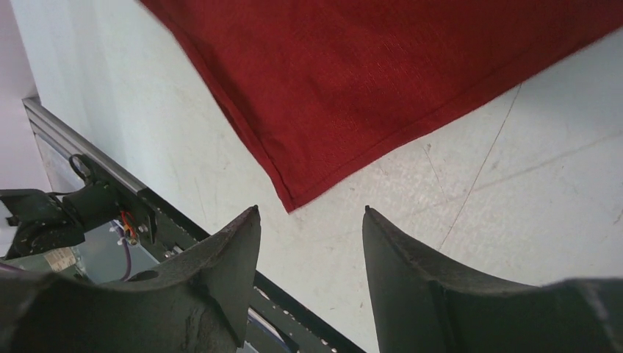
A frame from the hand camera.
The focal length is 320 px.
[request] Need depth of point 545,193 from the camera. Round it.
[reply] 7 inches
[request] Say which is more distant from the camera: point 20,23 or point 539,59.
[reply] point 20,23
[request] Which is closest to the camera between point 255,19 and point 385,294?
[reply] point 385,294
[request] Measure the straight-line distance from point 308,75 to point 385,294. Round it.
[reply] 7 inches
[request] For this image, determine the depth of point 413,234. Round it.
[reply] 9 inches
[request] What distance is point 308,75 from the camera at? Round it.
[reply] 9 inches
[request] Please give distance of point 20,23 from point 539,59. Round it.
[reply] 26 inches
